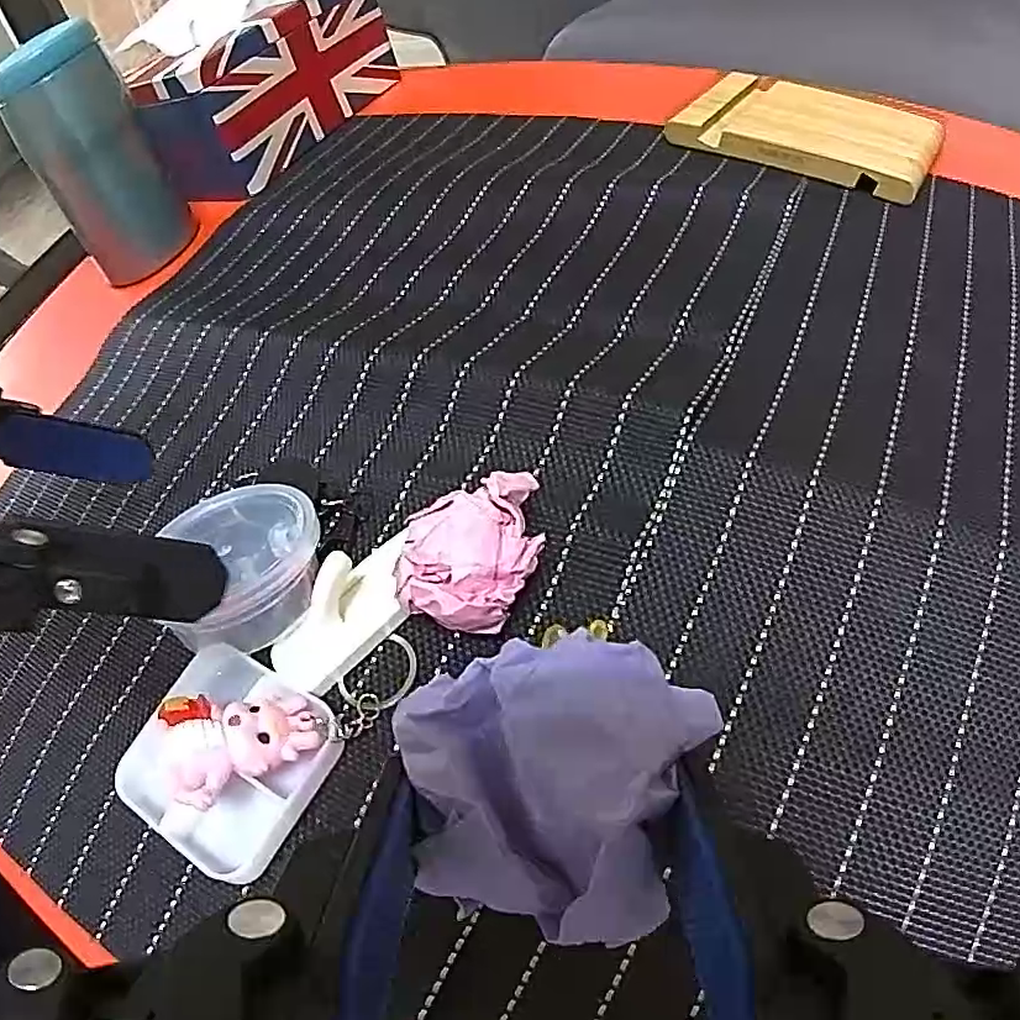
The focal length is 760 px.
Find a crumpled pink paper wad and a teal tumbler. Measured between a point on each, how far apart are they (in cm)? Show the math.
Crumpled pink paper wad: at (472, 555), depth ≈ 18.9 cm
Teal tumbler: at (85, 146), depth ≈ 29.3 cm
Offset in the image plane ≈ 31.0 cm
Depth offset = 29.3 − 18.9 = 10.4 cm
Straight-line distance = √(offset in the image plane² + depth offset²) = √(31.0² + 10.4²) = 32.7 cm
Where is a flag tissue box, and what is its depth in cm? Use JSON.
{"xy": [275, 69], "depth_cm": 35.3}
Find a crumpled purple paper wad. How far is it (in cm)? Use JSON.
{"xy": [547, 766], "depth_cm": 10.8}
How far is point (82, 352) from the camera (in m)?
0.344
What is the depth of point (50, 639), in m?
0.245
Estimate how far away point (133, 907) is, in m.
0.188
